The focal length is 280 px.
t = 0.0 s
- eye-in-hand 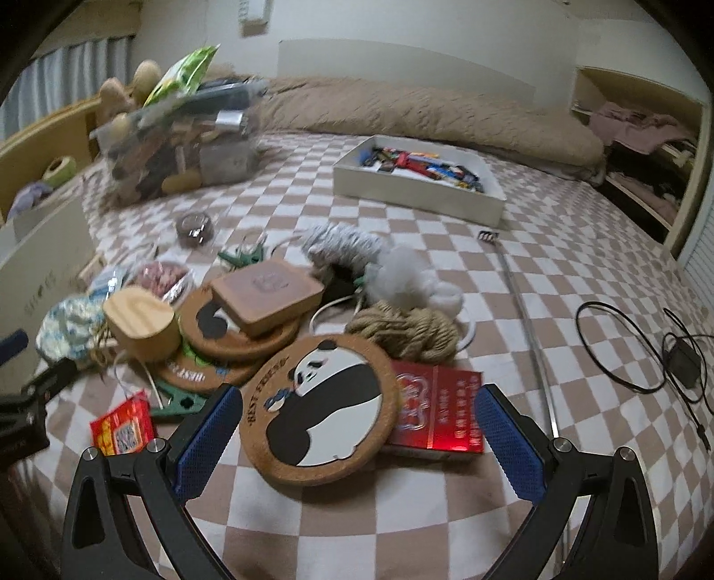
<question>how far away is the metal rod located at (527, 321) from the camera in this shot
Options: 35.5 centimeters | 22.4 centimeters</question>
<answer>22.4 centimeters</answer>
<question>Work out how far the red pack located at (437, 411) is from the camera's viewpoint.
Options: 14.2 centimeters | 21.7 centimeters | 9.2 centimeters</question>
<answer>14.2 centimeters</answer>
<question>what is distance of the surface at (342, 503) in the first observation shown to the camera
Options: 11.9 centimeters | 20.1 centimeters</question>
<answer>11.9 centimeters</answer>
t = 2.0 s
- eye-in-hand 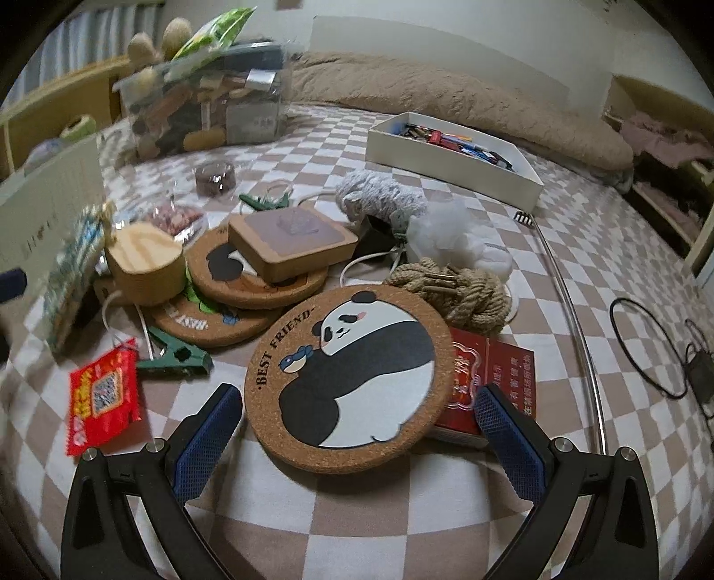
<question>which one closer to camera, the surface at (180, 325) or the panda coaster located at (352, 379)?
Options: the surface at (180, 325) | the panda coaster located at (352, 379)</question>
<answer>the panda coaster located at (352, 379)</answer>
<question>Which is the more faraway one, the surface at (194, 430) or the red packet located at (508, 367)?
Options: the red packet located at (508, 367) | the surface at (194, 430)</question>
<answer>the red packet located at (508, 367)</answer>
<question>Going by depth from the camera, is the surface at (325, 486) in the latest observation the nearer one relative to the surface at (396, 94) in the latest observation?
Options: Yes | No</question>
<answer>Yes</answer>
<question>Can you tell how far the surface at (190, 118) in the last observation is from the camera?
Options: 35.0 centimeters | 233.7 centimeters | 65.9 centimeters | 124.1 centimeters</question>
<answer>35.0 centimeters</answer>
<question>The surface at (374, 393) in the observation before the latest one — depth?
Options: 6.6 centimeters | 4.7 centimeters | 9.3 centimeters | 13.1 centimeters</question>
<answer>13.1 centimeters</answer>
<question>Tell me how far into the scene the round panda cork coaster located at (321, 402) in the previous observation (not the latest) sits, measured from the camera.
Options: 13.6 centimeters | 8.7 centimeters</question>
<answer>13.6 centimeters</answer>
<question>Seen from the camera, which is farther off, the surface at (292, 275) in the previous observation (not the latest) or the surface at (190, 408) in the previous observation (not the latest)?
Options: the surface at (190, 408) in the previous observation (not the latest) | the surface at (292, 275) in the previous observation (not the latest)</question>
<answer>the surface at (292, 275) in the previous observation (not the latest)</answer>
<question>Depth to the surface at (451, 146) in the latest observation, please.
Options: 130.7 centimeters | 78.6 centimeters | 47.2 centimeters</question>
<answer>47.2 centimeters</answer>
